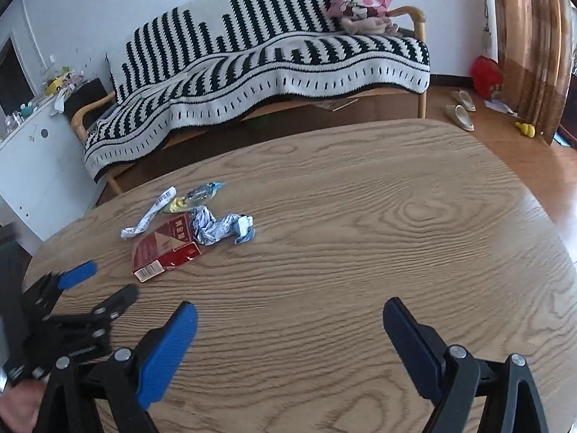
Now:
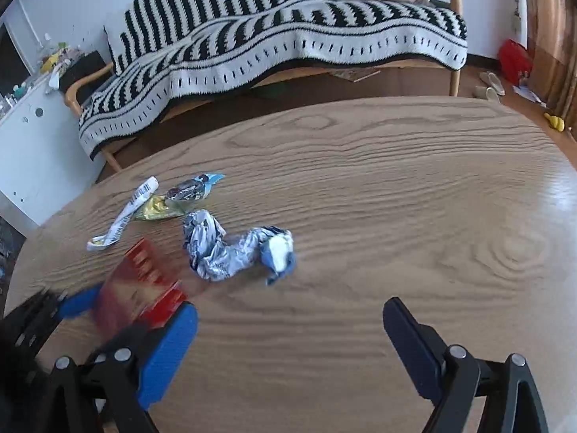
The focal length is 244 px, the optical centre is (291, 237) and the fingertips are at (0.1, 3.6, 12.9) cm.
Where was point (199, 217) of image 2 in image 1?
[200, 208]
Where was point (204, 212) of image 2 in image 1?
[203, 206]
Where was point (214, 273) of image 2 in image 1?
[207, 238]
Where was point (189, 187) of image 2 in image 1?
[201, 191]
